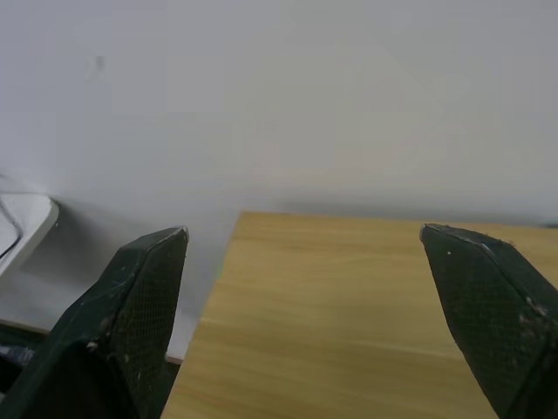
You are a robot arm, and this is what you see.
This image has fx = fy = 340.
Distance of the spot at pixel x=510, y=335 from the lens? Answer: ~6.5 cm
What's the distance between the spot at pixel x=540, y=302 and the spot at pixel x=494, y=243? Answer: ~2.0 cm
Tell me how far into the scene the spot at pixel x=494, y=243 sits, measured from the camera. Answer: ~7.8 cm
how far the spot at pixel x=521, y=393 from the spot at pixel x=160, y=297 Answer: ~7.4 cm
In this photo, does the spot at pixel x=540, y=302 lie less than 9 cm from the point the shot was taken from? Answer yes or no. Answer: Yes
